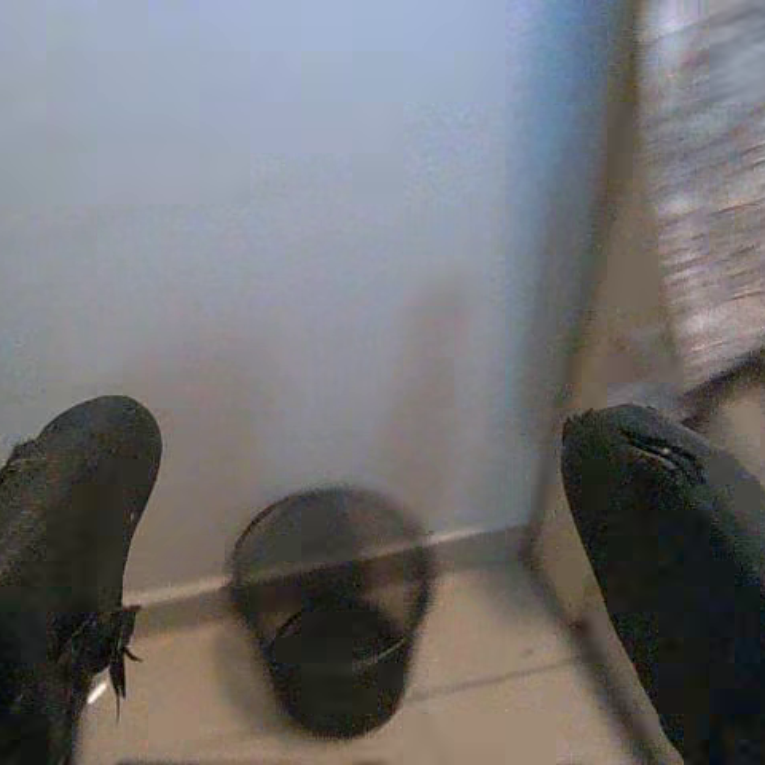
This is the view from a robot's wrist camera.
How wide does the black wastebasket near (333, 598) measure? about 0.244 m
